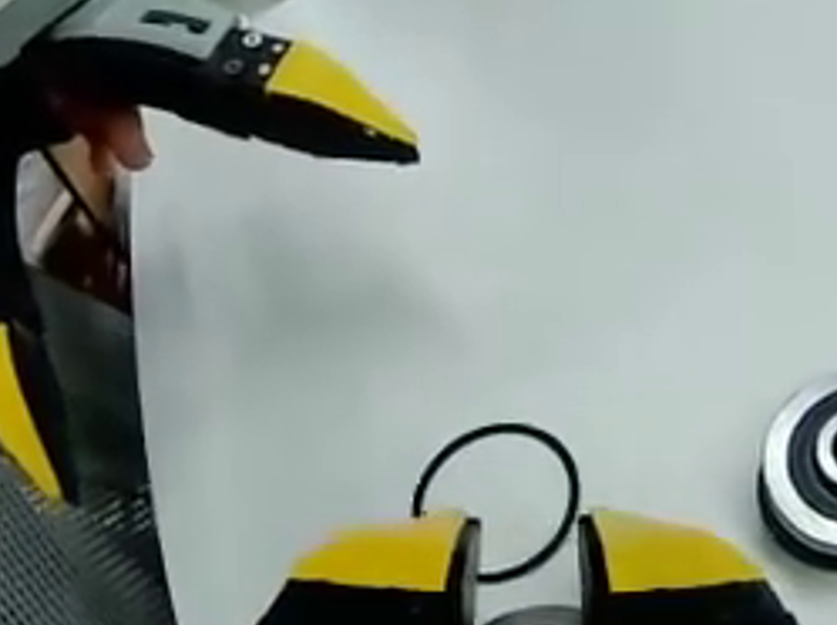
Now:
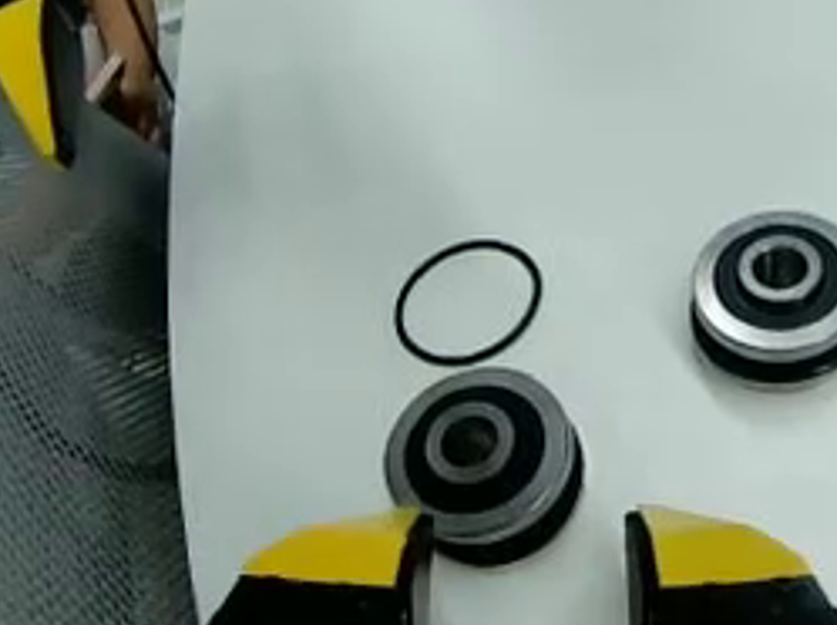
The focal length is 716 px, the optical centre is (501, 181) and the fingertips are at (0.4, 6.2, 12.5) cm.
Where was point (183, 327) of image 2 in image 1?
[163, 488]
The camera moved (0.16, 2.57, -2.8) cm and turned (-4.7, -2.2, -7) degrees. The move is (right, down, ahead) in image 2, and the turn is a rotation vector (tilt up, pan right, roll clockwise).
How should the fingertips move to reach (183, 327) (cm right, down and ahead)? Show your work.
In image 1: (163, 488)
Lens distortion: too large to triangulate
Estimated depth ≈ 22.8 cm
Right of the camera ≈ -11.1 cm
Down from the camera ≈ 5.1 cm
From the fingertips = (right, down, depth) − fingertips = (-11.1, 5.1, 22.8) − (0.4, 6.2, 12.5) = (-11.5, -1.1, 10.3) cm
Would closing now pinch that exact spot? no
